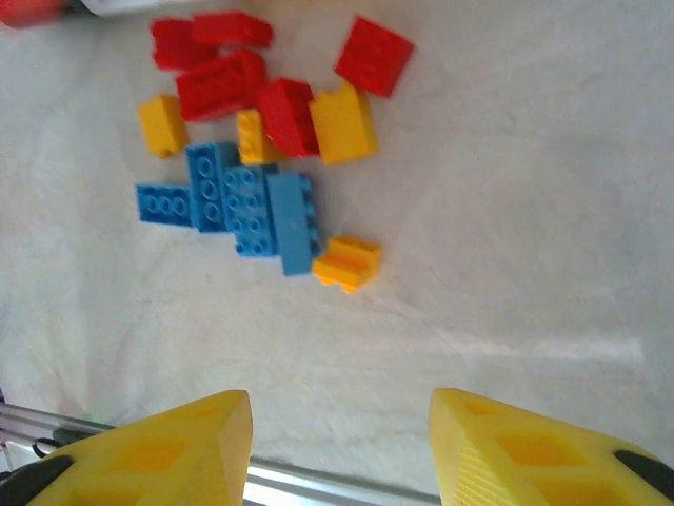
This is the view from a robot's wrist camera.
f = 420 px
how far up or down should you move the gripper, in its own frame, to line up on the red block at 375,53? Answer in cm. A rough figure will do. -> up by 7 centimeters
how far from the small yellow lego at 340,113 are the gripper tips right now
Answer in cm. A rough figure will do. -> 19 centimeters
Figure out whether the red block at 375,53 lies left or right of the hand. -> right
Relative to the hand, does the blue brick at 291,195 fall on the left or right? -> left
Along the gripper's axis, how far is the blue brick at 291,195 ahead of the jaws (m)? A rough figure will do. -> 0.17 meters
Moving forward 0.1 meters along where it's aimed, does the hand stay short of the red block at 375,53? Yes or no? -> yes
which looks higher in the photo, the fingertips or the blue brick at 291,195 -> the blue brick at 291,195
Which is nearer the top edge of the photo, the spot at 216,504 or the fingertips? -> the fingertips
